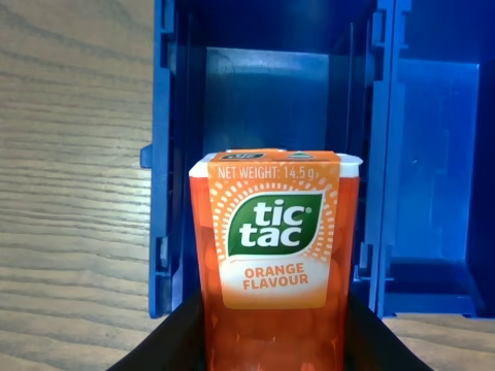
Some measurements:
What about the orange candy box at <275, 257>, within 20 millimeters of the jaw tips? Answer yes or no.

no

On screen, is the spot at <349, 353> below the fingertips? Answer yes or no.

yes

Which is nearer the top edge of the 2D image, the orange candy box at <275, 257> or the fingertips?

the orange candy box at <275, 257>

